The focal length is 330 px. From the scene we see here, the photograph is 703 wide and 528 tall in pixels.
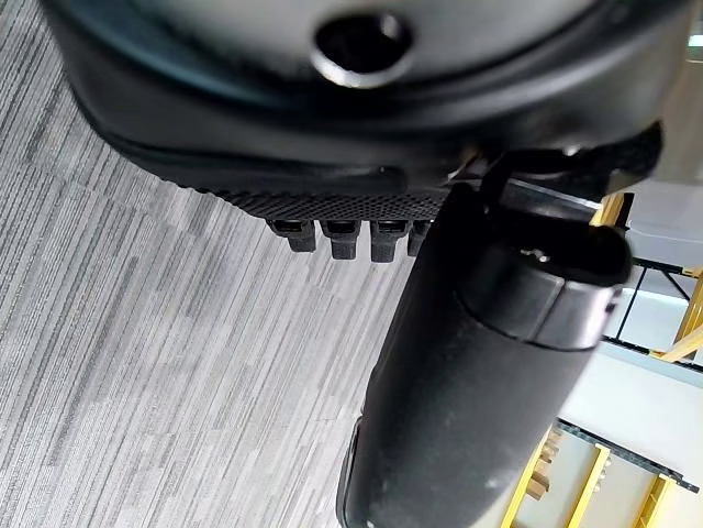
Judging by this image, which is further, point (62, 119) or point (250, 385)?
point (250, 385)

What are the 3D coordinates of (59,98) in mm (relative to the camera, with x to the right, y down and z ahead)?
(-421, -247, 447)

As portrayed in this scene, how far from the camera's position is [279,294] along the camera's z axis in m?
0.88

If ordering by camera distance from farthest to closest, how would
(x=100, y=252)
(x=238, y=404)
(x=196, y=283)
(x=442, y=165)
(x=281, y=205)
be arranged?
1. (x=238, y=404)
2. (x=196, y=283)
3. (x=100, y=252)
4. (x=281, y=205)
5. (x=442, y=165)

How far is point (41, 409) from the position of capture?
1.752 feet

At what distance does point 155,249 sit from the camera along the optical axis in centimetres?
60.8

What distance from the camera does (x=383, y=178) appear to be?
0.07 meters

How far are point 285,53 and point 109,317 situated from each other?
0.70 meters

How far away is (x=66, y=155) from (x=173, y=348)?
1.276 feet

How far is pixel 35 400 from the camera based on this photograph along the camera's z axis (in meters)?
0.52

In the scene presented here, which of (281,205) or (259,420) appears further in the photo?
(259,420)

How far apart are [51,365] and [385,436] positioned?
698 millimetres

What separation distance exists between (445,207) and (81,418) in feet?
2.58

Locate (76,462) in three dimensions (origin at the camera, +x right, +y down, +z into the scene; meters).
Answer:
(-0.535, 0.336, 0.604)

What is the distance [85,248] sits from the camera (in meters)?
0.53

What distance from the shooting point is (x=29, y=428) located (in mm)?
526

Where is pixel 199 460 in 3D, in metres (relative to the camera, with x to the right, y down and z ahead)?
(-0.424, 0.456, 0.840)

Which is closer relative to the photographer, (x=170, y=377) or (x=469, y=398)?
(x=469, y=398)

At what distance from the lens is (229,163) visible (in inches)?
2.42

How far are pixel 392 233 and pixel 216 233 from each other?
632mm

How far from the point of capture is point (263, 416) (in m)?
0.97

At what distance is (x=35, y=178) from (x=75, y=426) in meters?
0.42

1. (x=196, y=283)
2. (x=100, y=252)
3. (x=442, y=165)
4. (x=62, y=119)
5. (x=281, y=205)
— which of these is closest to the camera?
(x=442, y=165)
